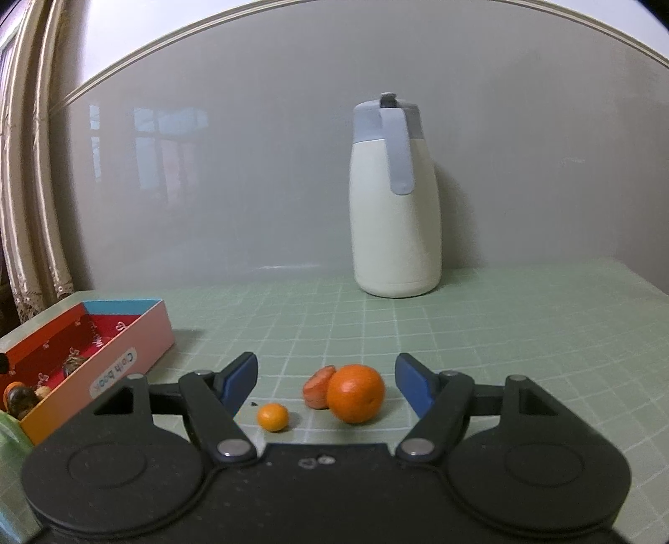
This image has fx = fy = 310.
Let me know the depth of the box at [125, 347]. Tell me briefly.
Somewhere near 25.7 cm.
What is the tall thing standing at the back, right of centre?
It is a white jug with a grey-blue handle and top, like a thermos.
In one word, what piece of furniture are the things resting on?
Table
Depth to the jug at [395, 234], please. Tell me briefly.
Somewhere near 38.5 cm.
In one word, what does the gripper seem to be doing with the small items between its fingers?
Picking
